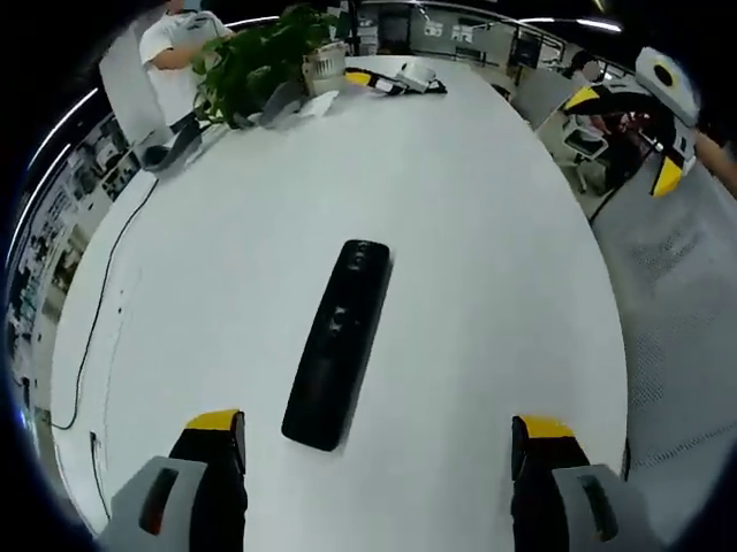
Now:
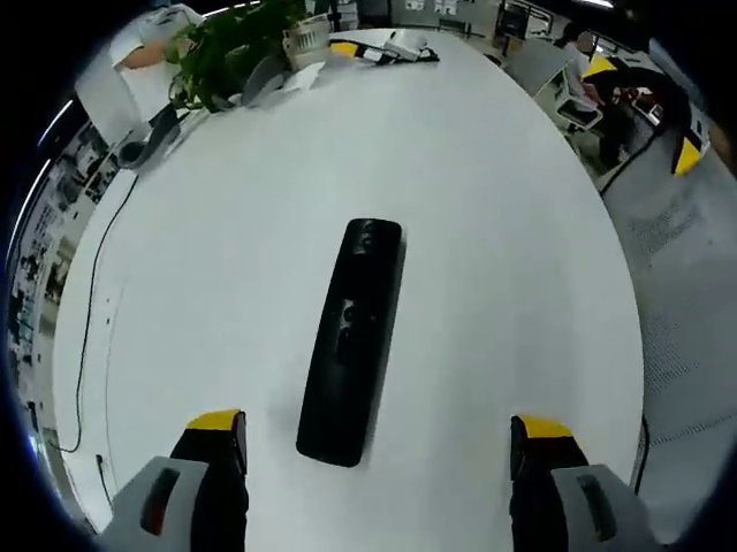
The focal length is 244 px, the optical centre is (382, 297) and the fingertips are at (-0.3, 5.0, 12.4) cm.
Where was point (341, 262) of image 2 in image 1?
[335, 276]
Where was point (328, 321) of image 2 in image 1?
[320, 323]
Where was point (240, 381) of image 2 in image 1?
[237, 380]
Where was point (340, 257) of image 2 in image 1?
[335, 271]
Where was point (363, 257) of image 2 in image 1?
[355, 272]
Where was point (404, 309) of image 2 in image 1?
[389, 319]
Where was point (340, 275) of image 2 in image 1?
[333, 286]
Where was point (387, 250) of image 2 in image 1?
[375, 268]
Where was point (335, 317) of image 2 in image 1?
[326, 321]
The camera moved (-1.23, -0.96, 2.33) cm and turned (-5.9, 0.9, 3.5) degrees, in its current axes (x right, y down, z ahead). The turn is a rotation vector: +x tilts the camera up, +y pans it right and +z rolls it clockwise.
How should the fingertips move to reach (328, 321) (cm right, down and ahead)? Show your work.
Match in image 1: (320, 323)
Lens distortion: small
With the camera's turn undone = (320, 323) rotated by (5.9, -0.9, -3.5) degrees = (317, 302)
Disparity in y = 302 - 321 = -19 px
Pixels from centre = 302 - 297 = 5 px
Depth = (focal length * move down - pixels from centre * move ahead) / disparity = (244 * (-0.96) - 5 * 2.33) / (-19) = (-234.24 - 11.65) / (-19) = -245.89 / (-19) = 12.9 cm
Right of the camera = (x - centre x) * depth / focal length = (328 - 382) * 12.9 / 244 = -2.9 cm
Down from the camera = (y - centre y) * depth / focal length = (321 - 297) * 12.9 / 244 = 1.3 cm
Offset = (right, down, depth) - fingertips = (-2.9, 1.3, 12.9) - (-0.3, 5.0, 12.4) = (-2.6, -3.7, 0.5) cm
Between the fingers? no
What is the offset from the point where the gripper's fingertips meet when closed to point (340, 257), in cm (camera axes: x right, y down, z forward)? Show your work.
Match in image 1: (335, 271)
Lens distortion: small
With the camera's turn undone = (335, 271) rotated by (5.9, -0.9, -3.5) degrees = (328, 248)
Disparity in x = 328 - 340 = -12 px
Pixels from centre = 328 - 382 = -54 px
Depth = (focal length * move right - pixels from centre * move ahead) / disparity = (244 * (-1.23) - (-54) * 2.33) / (-12) = (-300.12 - (-125.82)) / (-12) = -174.3 / (-12) = 14.5 cm
Right of the camera = (x - centre x) * depth / focal length = (340 - 382) * 14.5 / 244 = -2.5 cm
Down from the camera = (y - centre y) * depth / focal length = (257 - 297) * 14.5 / 244 = -2.4 cm
Offset = (right, down, depth) - fingertips = (-2.5, -2.4, 14.5) - (-0.3, 5.0, 12.4) = (-2.2, -7.4, 2.1) cm
Between the fingers? no
